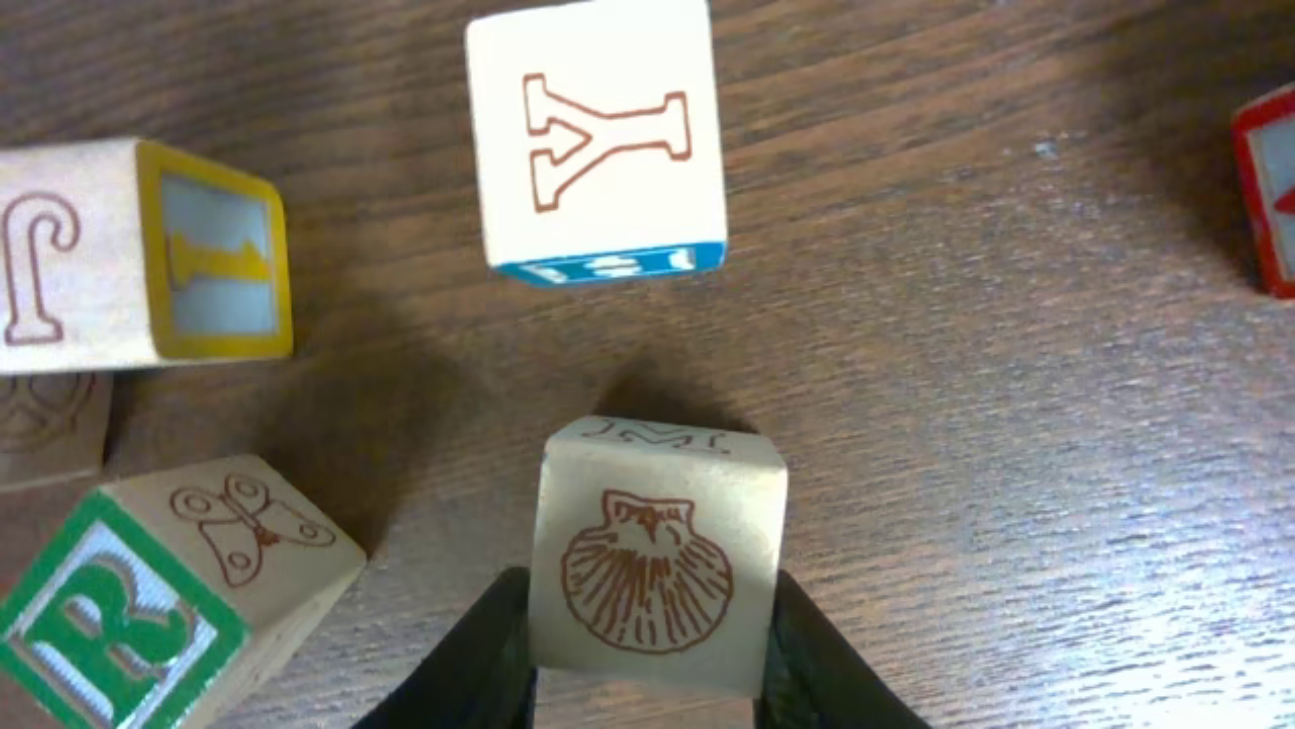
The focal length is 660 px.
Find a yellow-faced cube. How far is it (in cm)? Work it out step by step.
Location: (142, 229)
Opposite edges: (131, 141), (147, 365)
Apparent size = √((147 - 131)² + (365 - 141)²) = 225 px
Real size ≈ 3.1 cm
Distance from the camera = focal length × real size / apparent size = 660 × 3.1 / 225 = 9.1 cm
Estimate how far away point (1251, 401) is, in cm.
10.4
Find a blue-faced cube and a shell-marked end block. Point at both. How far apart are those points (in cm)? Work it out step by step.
Blue-faced cube: pixel (591, 71), depth ≈ 8.2 cm
Shell-marked end block: pixel (662, 495), depth ≈ 8.2 cm
Difference across the image ≈ 5.3 cm
Depth difference = 8.2 - 8.2 = 0.0 cm
Straight-line distance = √(difference across the image² + depth difference²) = √(5.3² + 0.0²) = 5.3 cm
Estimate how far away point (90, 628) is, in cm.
9.0
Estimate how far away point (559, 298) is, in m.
0.115
